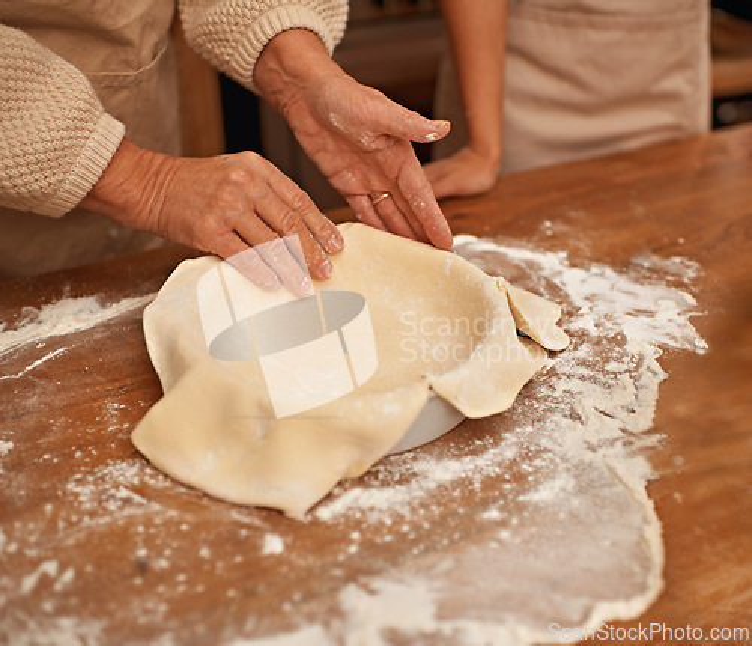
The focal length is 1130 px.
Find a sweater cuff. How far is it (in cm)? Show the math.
Location: (271, 30)
Edge pixels: (229, 67), (316, 12)
Size in pixels = √((316 - 229)² + (67 - 12)²) = 103 px
True size ≈ 9.0 cm
Depth = focal length × true size / size in pixels = 1130 × 9.0 / 103 = 98.7 cm
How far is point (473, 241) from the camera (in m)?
1.003
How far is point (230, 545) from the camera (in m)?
0.698
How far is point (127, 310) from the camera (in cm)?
90.6
